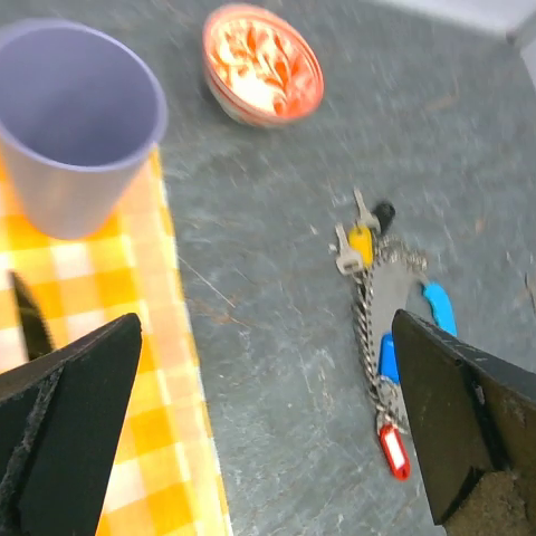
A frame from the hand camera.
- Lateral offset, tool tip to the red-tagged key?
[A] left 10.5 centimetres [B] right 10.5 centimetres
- B
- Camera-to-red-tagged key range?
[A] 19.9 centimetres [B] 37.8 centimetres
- B
